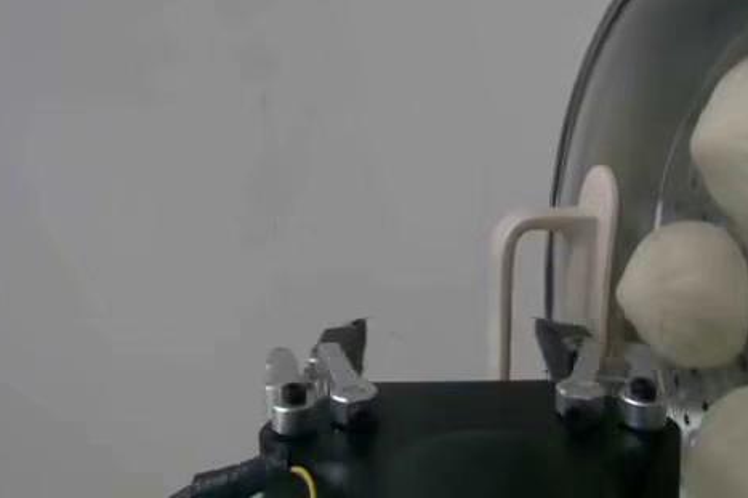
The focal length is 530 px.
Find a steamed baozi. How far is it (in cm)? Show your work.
Position in the image: (684, 284)
Endpoints: (684, 221), (684, 365)
Apparent size = 365 - 221 = 144 px
True size ≈ 7.4 cm
Depth = focal length * true size / apparent size = 530 * 7.4 / 144 = 27.2 cm
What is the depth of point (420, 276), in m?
0.53
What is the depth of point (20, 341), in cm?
54.3
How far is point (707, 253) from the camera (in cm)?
25.6
